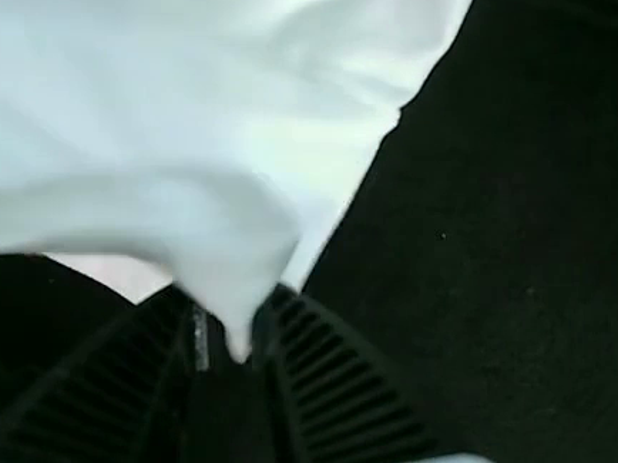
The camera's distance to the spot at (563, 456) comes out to 0.23 m.
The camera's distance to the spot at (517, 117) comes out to 0.18 m.
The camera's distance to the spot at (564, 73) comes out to 0.17 m.
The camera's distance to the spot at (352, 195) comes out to 0.18 m.
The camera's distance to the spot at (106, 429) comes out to 0.09 m.
